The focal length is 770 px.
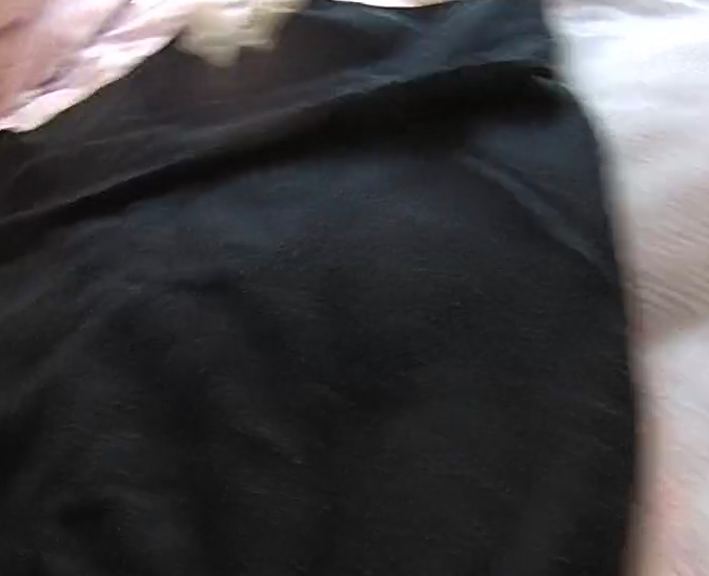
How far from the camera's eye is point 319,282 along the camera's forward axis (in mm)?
265

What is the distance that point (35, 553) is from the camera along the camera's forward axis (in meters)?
0.205

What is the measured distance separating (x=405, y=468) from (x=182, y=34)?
1.589 feet

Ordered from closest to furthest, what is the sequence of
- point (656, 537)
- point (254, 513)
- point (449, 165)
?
point (656, 537) → point (254, 513) → point (449, 165)

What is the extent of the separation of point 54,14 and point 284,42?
39.2 centimetres

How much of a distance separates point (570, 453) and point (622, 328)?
5.0cm

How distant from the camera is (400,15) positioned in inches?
19.95

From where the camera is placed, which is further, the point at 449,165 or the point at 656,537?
the point at 449,165

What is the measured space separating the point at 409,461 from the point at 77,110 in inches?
19.20

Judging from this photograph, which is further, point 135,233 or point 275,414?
point 135,233

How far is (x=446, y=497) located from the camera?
180 millimetres

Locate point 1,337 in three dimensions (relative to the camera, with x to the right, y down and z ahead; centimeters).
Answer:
(-14.8, 1.6, 30.3)

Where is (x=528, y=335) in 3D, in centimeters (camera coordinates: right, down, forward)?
(4.9, 1.3, 21.7)

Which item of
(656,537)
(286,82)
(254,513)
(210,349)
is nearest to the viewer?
(656,537)

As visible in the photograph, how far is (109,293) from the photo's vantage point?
29.9cm

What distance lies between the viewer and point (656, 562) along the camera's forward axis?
15.2 centimetres

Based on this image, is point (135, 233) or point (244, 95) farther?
point (244, 95)

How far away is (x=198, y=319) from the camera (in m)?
0.268

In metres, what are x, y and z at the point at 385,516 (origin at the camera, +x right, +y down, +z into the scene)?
(0.007, 0.054, 0.181)

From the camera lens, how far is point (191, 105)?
20.09 inches

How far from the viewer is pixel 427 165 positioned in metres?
0.311

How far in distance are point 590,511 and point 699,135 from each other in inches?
6.97

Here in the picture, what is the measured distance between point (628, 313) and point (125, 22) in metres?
0.779
